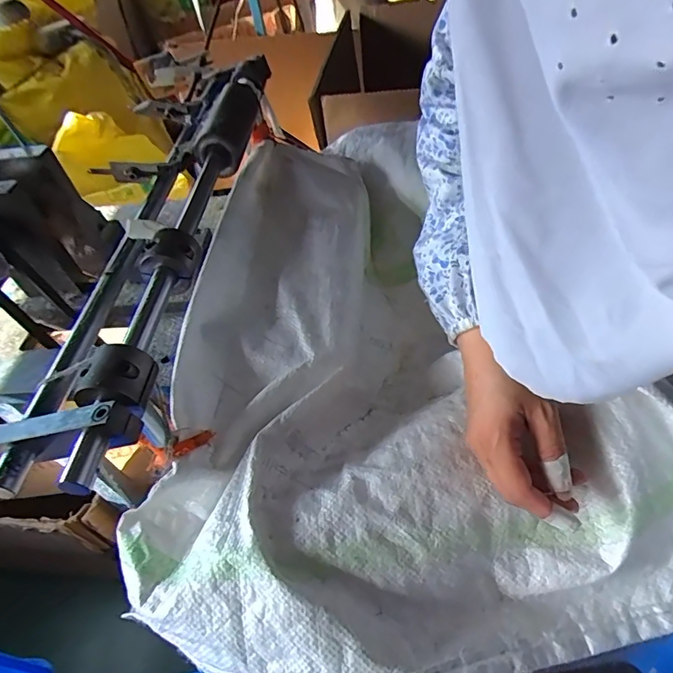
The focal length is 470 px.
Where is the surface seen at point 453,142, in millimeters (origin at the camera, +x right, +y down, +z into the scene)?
(87, -139, 355)

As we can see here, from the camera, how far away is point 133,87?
1596mm

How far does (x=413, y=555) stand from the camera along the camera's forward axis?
0.964 ft

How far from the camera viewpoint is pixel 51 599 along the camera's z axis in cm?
88.1

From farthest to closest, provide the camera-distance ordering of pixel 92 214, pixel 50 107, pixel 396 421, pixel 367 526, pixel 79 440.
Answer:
pixel 50 107, pixel 92 214, pixel 396 421, pixel 367 526, pixel 79 440

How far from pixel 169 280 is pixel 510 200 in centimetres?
26.4

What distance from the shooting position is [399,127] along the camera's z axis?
0.664 metres

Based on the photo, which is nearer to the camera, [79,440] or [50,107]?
[79,440]

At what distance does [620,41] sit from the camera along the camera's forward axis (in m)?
0.087

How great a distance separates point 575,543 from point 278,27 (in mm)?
2162

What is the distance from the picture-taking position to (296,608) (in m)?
0.268

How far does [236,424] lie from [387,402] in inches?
6.86

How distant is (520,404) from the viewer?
28.6 cm

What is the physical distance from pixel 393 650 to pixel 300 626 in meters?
0.060

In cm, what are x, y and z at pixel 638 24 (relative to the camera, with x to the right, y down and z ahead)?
(5.1, -5.2, 8.3)

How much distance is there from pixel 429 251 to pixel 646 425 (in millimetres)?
189

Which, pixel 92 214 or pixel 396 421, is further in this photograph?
pixel 92 214

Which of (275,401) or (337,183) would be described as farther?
(337,183)

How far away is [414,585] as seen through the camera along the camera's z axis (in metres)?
0.289

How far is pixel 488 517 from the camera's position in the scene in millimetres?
307

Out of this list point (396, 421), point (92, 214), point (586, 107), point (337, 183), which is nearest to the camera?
point (586, 107)

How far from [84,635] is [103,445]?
0.807m

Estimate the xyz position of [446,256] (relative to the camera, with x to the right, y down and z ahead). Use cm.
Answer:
(7.7, -5.4, 33.0)
